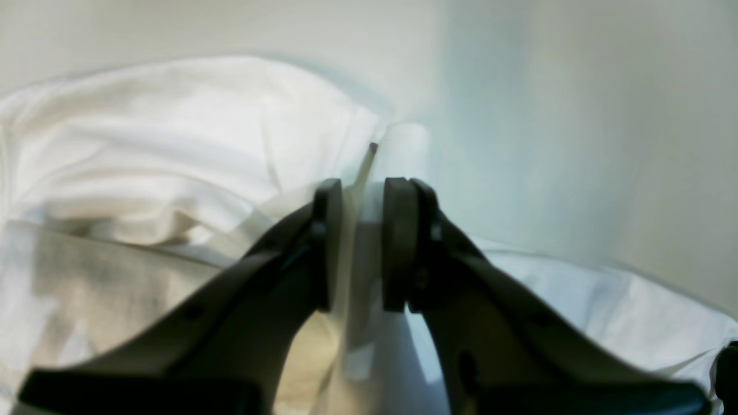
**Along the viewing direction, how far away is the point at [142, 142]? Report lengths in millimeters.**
119 millimeters

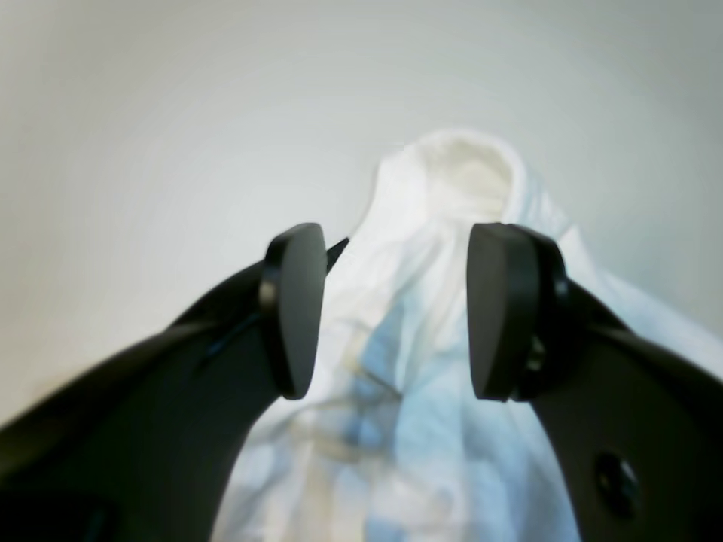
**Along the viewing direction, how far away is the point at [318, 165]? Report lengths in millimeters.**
209 millimeters

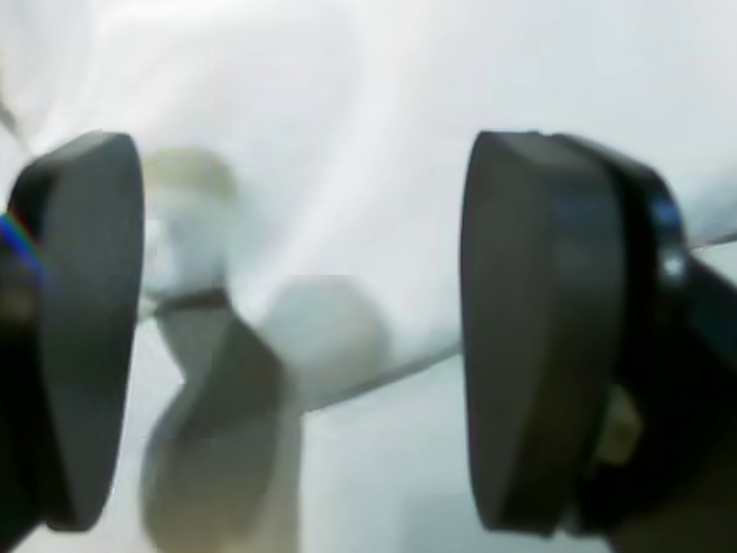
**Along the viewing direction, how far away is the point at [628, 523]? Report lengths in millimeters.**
90 millimeters

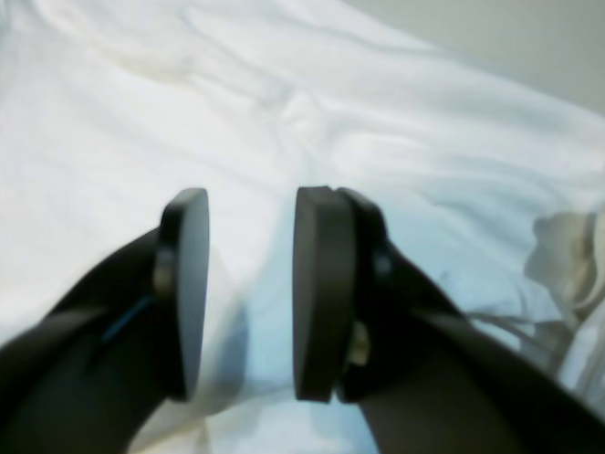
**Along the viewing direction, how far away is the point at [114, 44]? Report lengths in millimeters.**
193 millimeters

